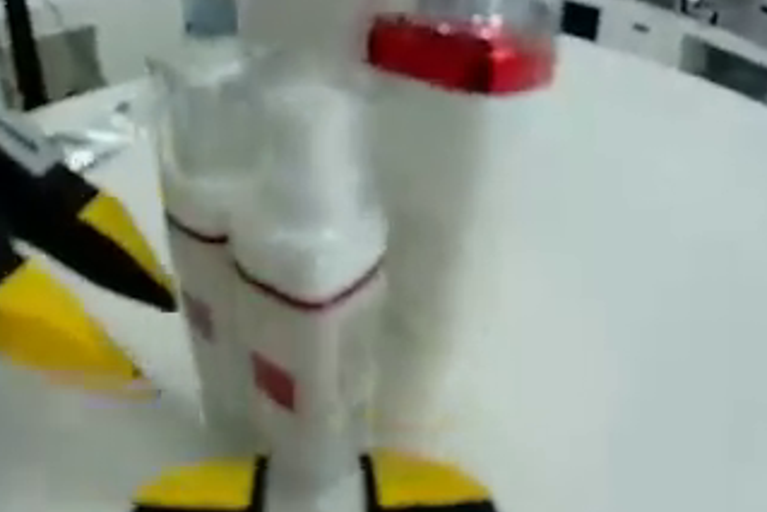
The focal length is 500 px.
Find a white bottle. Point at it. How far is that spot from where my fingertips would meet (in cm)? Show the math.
Where the fingertips would meet: pixel (358, 437), depth ≈ 12.8 cm
White bottle: pixel (306, 229), depth ≈ 9.7 cm
Forward = object depth − fingertip depth = 9.7 − 12.8 = -3.1 cm
Right of the fingertips ≈ -1.3 cm
Down from the fingertips ≈ -5.6 cm
Straight-line distance = √(forward² + right² + down²) = √((-3.1)² + (-1.3)² + (-5.6)²) = 6.5 cm
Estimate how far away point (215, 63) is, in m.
0.11
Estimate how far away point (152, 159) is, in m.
0.35
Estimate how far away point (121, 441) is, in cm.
15.9
